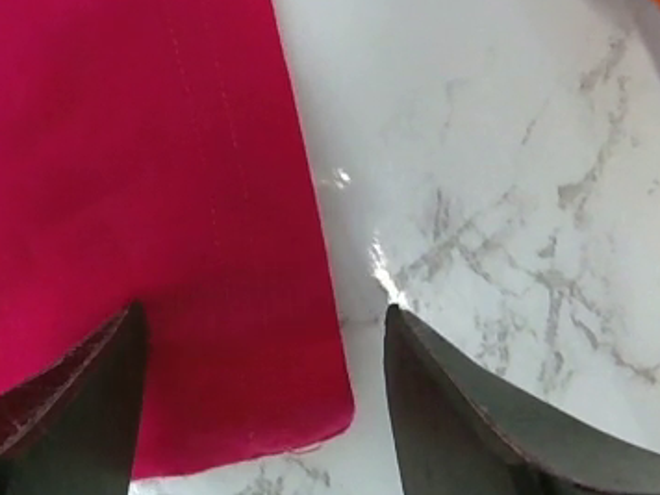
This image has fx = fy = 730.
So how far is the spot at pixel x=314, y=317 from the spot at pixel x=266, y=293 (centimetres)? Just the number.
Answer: 1.1
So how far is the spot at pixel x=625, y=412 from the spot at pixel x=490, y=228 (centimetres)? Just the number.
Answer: 5.3
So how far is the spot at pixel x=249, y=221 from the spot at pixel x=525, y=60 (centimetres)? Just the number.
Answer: 6.7
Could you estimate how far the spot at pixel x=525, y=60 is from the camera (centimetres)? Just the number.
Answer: 15.5
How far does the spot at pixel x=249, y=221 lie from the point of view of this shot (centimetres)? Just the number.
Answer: 14.8
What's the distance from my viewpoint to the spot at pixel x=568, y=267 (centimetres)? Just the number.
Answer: 16.3
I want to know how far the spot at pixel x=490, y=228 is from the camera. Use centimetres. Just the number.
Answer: 15.9
